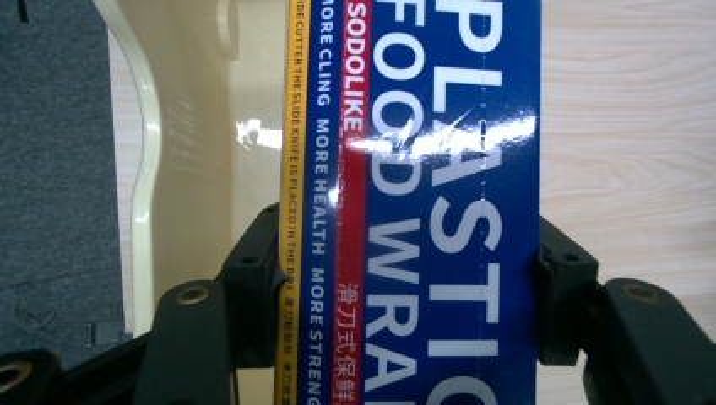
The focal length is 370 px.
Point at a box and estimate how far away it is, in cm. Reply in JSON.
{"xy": [409, 242], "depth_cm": 7.6}
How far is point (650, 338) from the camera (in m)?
0.055
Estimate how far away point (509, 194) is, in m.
0.077
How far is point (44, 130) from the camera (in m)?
0.982
